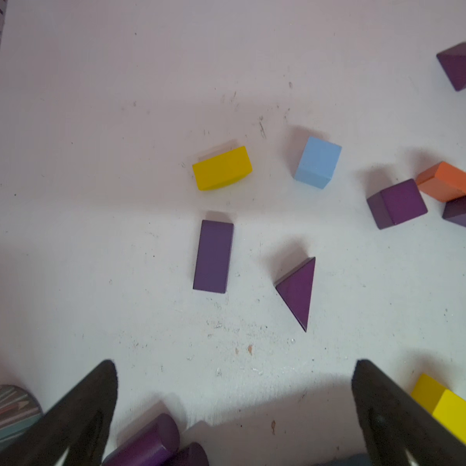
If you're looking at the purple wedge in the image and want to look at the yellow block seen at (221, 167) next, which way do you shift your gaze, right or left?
left
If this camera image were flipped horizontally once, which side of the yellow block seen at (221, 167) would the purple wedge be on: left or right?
left
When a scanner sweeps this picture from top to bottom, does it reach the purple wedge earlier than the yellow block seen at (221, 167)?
no
